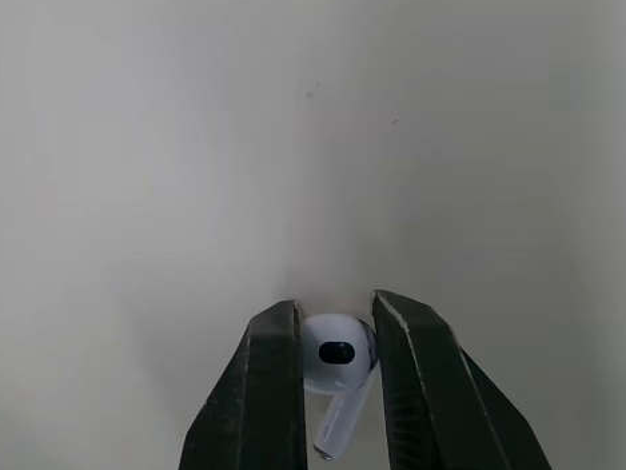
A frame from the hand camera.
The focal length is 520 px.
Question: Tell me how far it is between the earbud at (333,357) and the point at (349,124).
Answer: Roughly 1.8 in.

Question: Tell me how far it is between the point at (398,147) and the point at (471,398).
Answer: Roughly 2.2 in.

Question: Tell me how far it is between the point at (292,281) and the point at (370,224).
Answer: Roughly 0.8 in.

